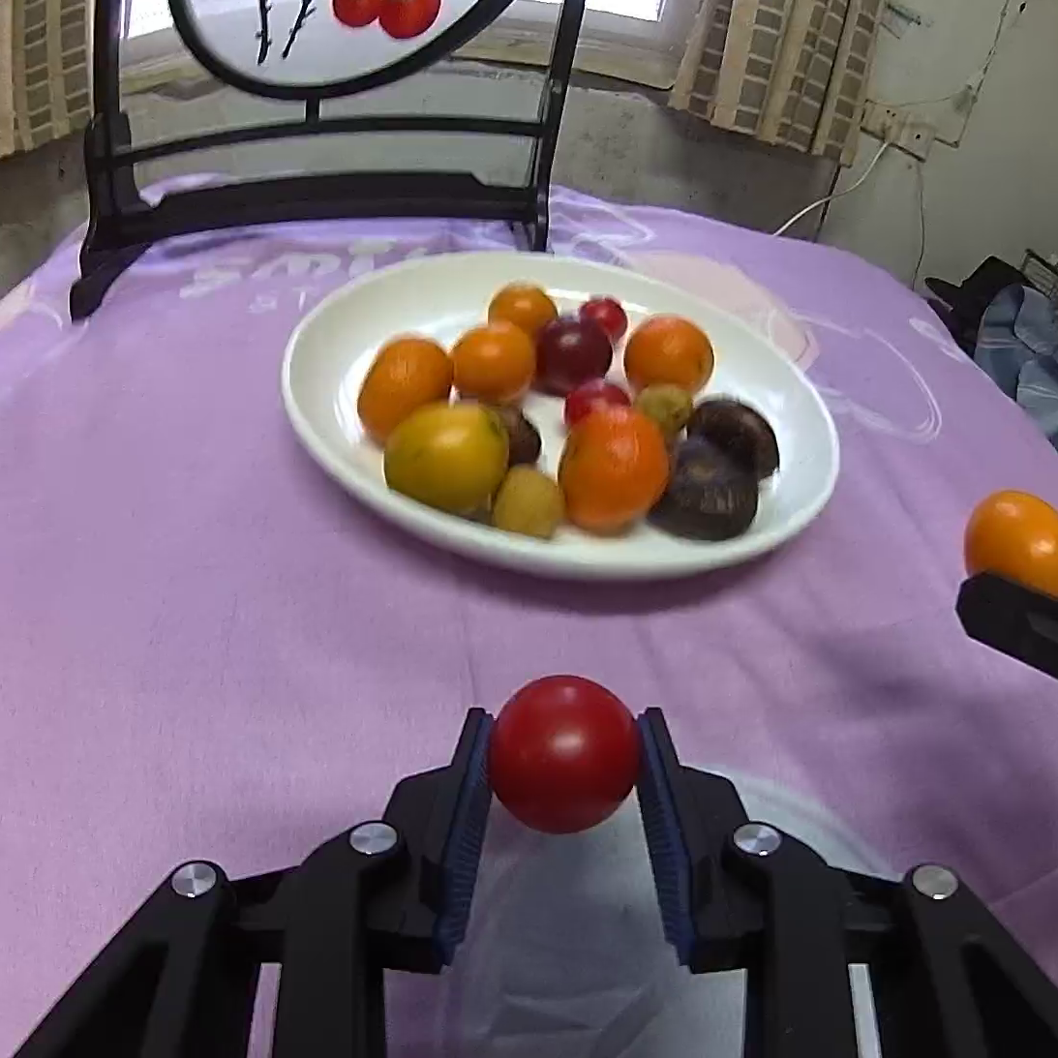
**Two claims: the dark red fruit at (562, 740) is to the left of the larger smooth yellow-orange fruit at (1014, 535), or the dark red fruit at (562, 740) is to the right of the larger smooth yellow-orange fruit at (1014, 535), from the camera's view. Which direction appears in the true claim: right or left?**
Left

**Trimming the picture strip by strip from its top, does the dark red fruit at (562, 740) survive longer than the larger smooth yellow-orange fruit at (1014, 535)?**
Yes

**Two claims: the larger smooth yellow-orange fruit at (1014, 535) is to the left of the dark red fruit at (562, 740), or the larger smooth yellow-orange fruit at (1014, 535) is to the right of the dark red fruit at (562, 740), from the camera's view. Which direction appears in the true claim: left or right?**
Right

